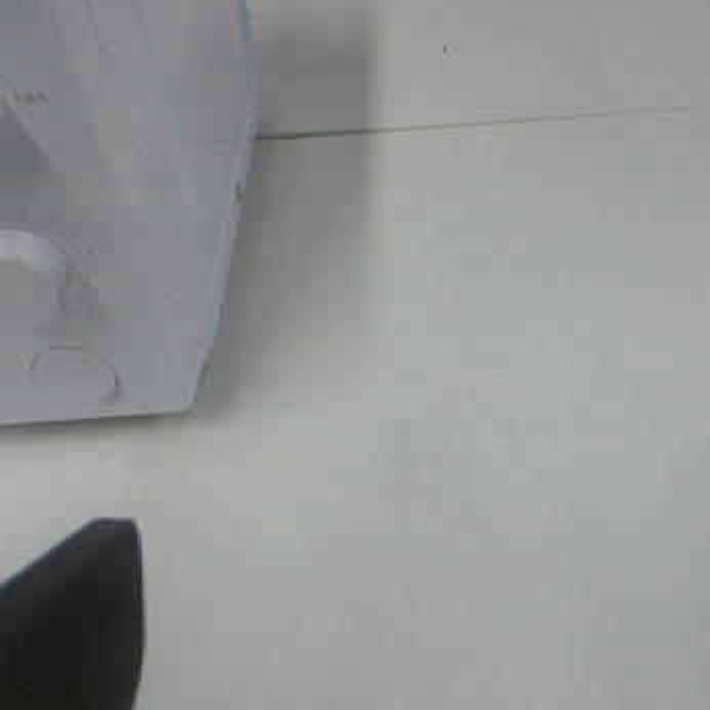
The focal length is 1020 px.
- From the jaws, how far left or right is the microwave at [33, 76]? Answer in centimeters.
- 14.1 centimetres to the left
